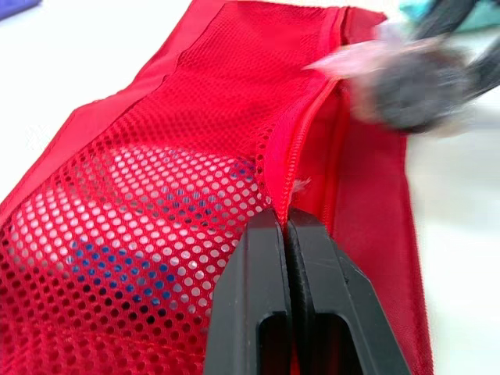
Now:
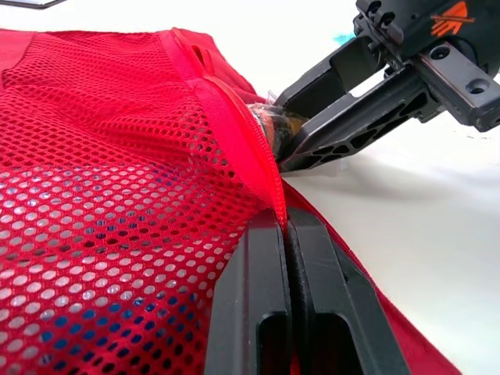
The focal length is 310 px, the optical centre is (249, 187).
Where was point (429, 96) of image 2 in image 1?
out of view
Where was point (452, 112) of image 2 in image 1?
out of view
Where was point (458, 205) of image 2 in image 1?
out of view
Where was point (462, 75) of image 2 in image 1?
out of view
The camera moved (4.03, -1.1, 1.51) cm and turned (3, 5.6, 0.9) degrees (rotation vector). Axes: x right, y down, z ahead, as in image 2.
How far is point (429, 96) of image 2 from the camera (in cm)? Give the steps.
In image 1: out of view, so can't triangulate
Depth by eye ~ 12.1 cm
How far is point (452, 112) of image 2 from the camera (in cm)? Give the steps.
In image 1: out of view, so can't triangulate
Depth by eye ~ 10.7 cm
